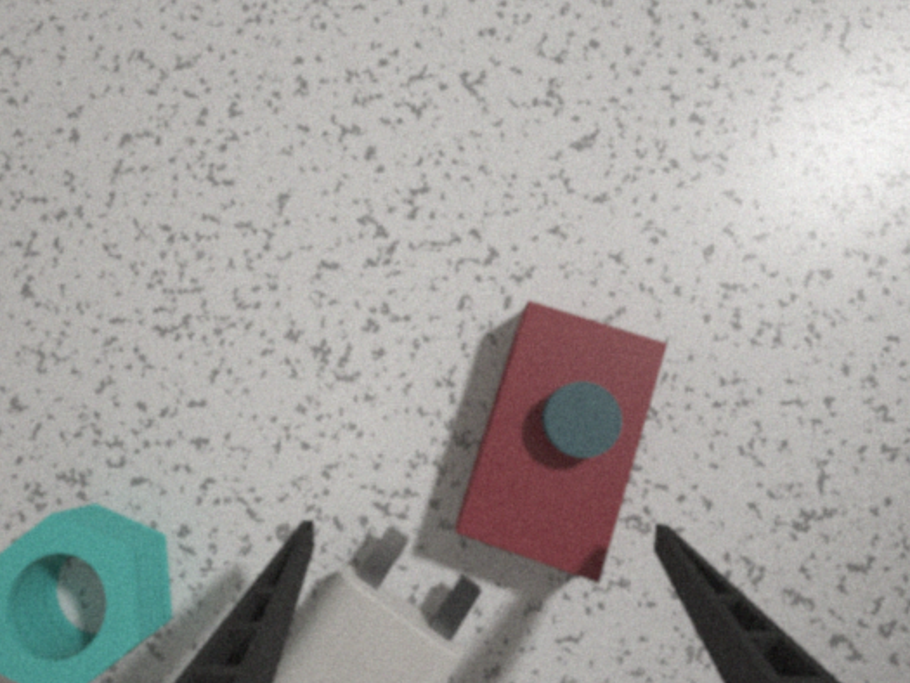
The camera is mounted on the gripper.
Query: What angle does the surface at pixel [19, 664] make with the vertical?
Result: 90 degrees
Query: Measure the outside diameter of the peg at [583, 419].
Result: 2 cm
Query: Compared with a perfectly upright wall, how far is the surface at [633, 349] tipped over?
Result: 90 degrees
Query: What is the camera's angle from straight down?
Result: 7 degrees
